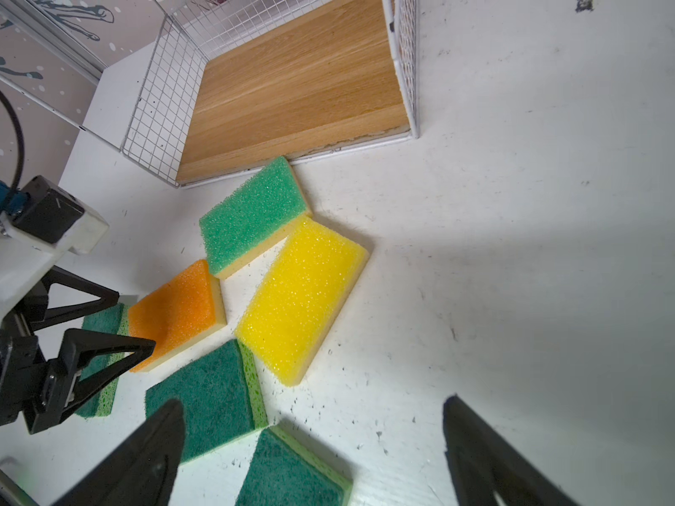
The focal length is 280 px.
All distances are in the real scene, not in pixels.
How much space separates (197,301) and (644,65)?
38.0cm

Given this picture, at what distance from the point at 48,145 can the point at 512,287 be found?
0.873 metres

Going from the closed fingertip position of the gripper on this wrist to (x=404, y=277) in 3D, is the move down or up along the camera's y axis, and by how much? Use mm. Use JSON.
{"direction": "up", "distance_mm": 32}

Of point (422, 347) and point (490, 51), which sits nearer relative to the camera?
point (422, 347)

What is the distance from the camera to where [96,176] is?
0.472 metres

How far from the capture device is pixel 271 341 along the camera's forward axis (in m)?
0.225

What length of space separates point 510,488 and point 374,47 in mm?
320

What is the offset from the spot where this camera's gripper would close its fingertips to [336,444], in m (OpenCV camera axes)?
(0.008, 0.079, 0.111)

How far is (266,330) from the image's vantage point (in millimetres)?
229

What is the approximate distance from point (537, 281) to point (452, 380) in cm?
7.9

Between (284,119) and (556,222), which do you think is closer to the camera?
(556,222)

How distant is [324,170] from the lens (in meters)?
0.280

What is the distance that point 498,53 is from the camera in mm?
246

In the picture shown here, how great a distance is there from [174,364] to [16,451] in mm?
295

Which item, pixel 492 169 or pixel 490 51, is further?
pixel 490 51

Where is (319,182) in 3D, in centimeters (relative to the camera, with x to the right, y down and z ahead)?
(-1.9, -6.5, 27.9)

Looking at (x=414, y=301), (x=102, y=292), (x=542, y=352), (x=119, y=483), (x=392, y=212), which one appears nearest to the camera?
(x=119, y=483)

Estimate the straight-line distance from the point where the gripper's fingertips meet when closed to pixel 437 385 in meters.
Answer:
0.128

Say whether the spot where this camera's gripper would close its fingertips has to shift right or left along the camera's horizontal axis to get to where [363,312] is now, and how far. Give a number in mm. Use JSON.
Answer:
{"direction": "right", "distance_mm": 29}

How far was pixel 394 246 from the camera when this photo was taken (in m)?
0.231

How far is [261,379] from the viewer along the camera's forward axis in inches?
9.49

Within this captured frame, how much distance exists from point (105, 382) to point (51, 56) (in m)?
0.759

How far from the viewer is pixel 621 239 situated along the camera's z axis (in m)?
0.183

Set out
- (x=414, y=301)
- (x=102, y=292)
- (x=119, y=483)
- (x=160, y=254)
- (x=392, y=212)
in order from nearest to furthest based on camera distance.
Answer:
(x=119, y=483) < (x=414, y=301) < (x=392, y=212) < (x=102, y=292) < (x=160, y=254)

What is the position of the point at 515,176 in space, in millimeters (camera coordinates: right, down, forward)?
(125, -51, 214)

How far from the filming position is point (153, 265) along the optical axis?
0.341 meters

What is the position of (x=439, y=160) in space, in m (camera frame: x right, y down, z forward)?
(0.081, -0.070, 0.238)
